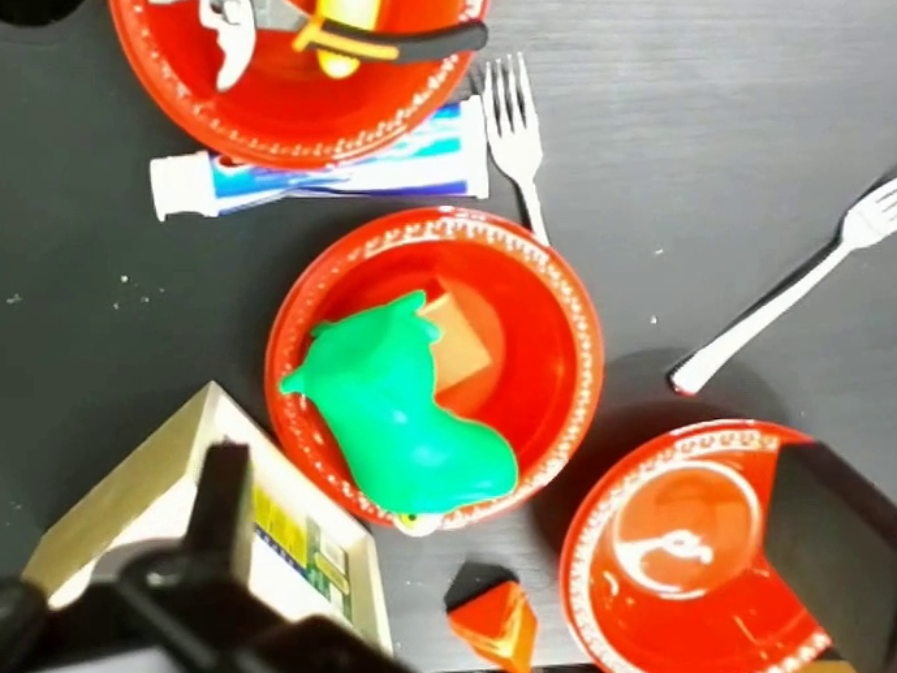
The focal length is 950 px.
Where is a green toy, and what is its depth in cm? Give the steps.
Pixel: (431, 461)
Edges: (340, 320), (447, 511)
Apparent size = √((447 - 340)² + (511 - 320)²) = 219 px
True size ≈ 10.7 cm
Depth = focal length × true size / apparent size = 950 × 10.7 / 219 = 46.4 cm
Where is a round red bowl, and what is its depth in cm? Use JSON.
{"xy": [298, 120], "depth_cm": 46.4}
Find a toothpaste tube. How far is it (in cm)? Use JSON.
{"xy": [431, 165], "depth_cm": 49.4}
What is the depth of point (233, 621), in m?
0.104
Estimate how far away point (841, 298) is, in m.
0.545
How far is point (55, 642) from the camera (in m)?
0.110
